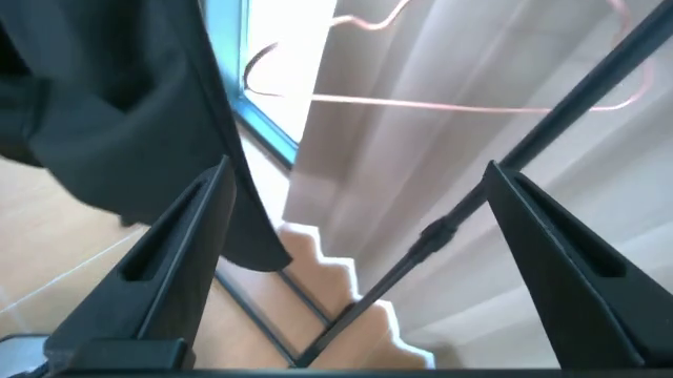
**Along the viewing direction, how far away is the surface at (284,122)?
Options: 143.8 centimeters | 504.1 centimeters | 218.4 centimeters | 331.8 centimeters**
143.8 centimeters

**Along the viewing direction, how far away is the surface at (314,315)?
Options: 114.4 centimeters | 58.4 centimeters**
114.4 centimeters

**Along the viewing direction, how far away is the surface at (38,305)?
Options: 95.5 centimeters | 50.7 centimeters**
95.5 centimeters

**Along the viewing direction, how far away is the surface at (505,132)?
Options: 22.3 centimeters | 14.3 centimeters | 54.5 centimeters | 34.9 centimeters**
54.5 centimeters

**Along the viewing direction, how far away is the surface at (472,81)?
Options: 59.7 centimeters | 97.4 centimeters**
59.7 centimeters

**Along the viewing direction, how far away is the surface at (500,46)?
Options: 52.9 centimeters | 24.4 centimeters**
52.9 centimeters

